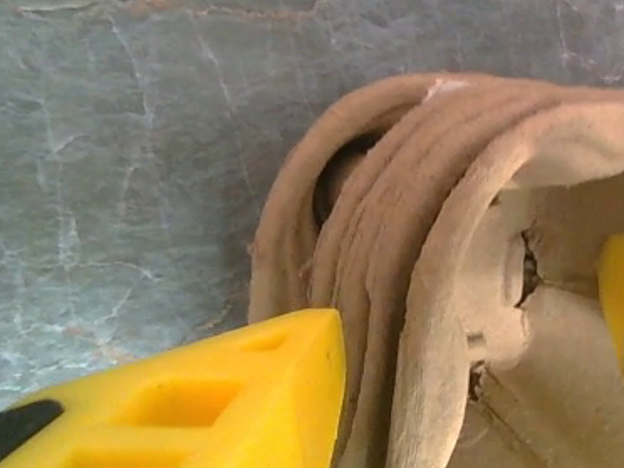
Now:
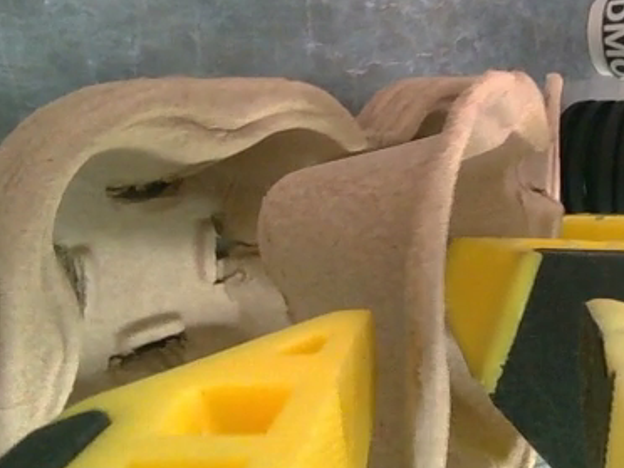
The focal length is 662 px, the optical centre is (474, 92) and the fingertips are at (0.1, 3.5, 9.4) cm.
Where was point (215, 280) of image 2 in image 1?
[517, 302]
